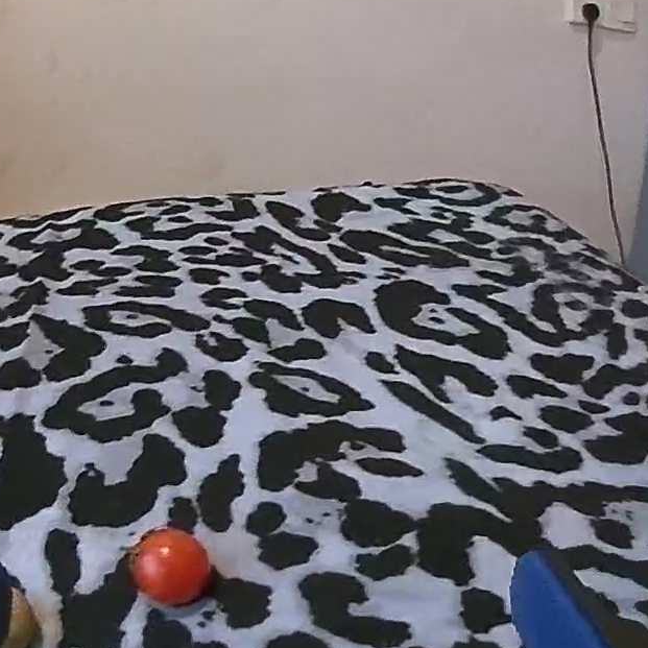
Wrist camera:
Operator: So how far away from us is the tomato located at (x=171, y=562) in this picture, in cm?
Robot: 21 centimetres
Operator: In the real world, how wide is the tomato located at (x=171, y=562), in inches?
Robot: 1 inch
